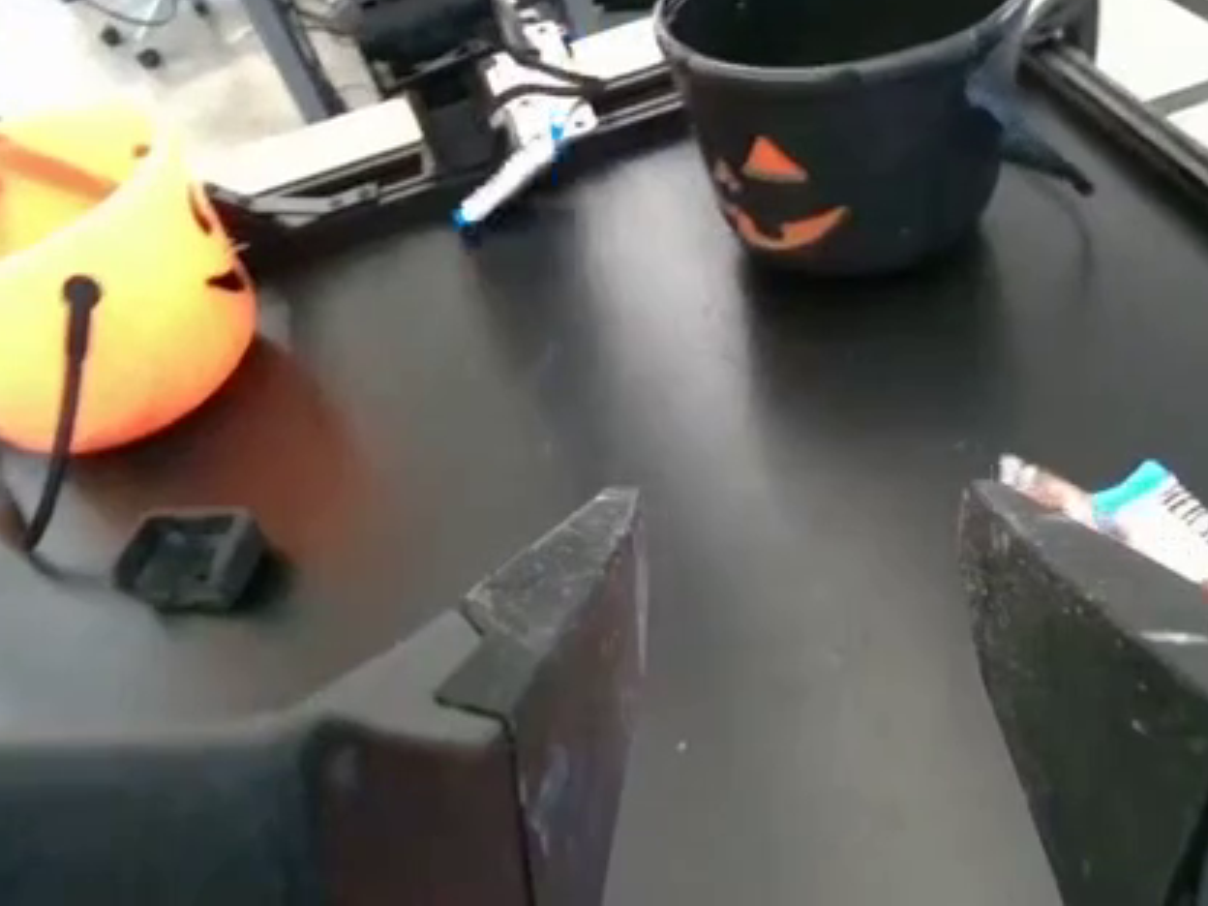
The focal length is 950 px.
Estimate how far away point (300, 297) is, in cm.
58.6
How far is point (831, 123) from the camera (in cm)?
40.2
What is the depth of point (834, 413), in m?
0.438
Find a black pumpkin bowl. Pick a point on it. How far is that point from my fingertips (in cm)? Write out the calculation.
Where the fingertips would meet: pixel (801, 539), depth ≈ 10.9 cm
Black pumpkin bowl: pixel (860, 76), depth ≈ 38.4 cm
Ahead = object depth - fingertip depth = 38.4 - 10.9 = 27.5 cm
Right of the fingertips ≈ 5.1 cm
Down from the fingertips ≈ -14.1 cm
Straight-line distance = √(ahead² + right² + down²) = √(27.5² + 5.1² + (-14.1)²) = 31.3 cm
